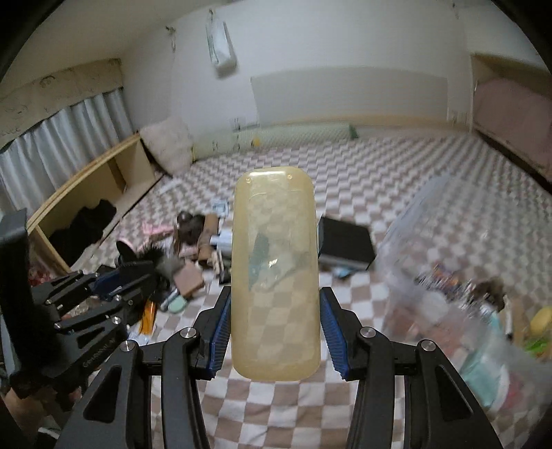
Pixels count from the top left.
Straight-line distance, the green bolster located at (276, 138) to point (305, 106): 10.0 inches.
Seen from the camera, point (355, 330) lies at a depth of 3.1 inches.
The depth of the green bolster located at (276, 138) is 40.3 inches.
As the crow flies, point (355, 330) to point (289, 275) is 1.6 inches.
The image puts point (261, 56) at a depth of 32.2 inches.
